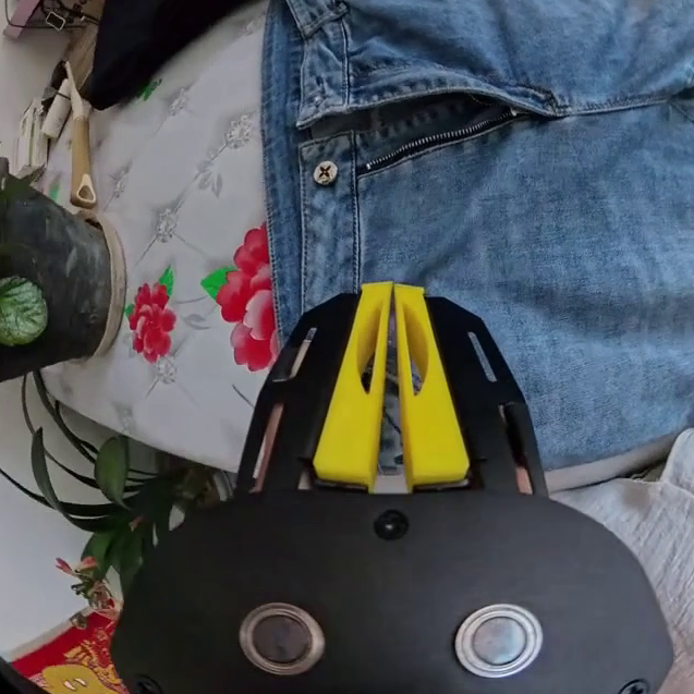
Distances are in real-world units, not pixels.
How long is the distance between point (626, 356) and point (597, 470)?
0.09 meters

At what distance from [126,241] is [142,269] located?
47 millimetres

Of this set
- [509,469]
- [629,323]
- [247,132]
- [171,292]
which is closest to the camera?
[509,469]

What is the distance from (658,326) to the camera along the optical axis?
0.13 metres

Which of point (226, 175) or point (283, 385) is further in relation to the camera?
point (226, 175)

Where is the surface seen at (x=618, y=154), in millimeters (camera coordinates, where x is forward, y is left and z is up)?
(121, -179, 122)

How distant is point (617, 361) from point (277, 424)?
0.19 meters

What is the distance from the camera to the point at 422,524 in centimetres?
5.2

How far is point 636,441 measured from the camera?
0.14m

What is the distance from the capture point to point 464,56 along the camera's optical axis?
130 millimetres

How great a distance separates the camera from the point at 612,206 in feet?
0.43

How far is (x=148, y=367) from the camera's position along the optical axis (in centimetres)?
28.3

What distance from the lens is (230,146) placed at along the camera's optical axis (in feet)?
0.72

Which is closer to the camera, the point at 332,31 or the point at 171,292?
the point at 332,31

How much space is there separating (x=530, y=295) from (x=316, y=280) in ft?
0.43

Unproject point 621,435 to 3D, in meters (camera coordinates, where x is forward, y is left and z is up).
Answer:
(0.140, -0.166, -0.066)

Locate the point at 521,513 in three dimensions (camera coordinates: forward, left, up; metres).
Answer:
(0.049, -0.032, -0.034)

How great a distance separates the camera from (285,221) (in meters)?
0.20

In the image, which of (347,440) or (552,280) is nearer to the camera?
(347,440)

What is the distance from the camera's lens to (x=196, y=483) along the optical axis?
2.158ft

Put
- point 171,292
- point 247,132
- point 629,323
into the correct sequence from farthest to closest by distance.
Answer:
point 171,292 → point 247,132 → point 629,323

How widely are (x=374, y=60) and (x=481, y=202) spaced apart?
0.13 m

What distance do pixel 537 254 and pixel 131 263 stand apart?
0.37 m
